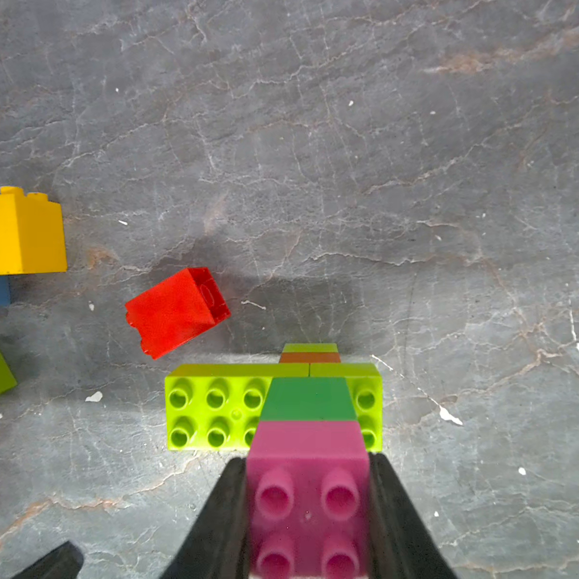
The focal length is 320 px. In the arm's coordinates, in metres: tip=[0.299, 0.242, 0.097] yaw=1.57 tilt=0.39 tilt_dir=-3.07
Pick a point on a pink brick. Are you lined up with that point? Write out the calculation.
Pink brick: pixel (307, 459)
Going straight down, the gripper lands at: (308, 473)
Offset right in the picture ≈ 0.001 m
Offset up in the picture ≈ 0.011 m
Picture right, in the arm's axes = (cos(yaw), sin(yaw)) = (cos(1.57), sin(1.57)) = (0.001, 1.000)
Picture up, in the arm's axes = (-sin(yaw), cos(yaw)) = (-1.000, 0.001)
Move = offset right · picture right + offset up · picture up = 0.001 · (0.001, 1.000) + 0.011 · (-1.000, 0.001) = (-0.011, 0.001) m
Target = tip + move = (0.299, 0.242) + (-0.011, 0.001) = (0.288, 0.243) m
Length of the move = √((-0.011)² + 0.001²) = 0.011 m
Lined up (within 0.02 m)? 0.011 < 0.02, so yes
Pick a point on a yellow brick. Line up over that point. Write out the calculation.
Yellow brick: pixel (11, 230)
Going straight down, the gripper lands at: (308, 473)
Offset right in the picture ≈ -0.155 m
Offset up in the picture ≈ 0.072 m
Picture right, in the arm's axes = (cos(yaw), sin(yaw)) = (cos(1.57), sin(1.57)) = (0.001, 1.000)
Picture up, in the arm's axes = (-sin(yaw), cos(yaw)) = (-1.000, 0.001)
Move = offset right · picture right + offset up · picture up = -0.155 · (0.001, 1.000) + 0.072 · (-1.000, 0.001) = (-0.072, -0.155) m
Target = tip + move = (0.299, 0.242) + (-0.072, -0.155) = (0.227, 0.087) m
Length of the move = √((-0.072)² + (-0.155)²) = 0.171 m
Lined up to begin with (within 0.02 m)? 0.171 ≥ 0.02, so no
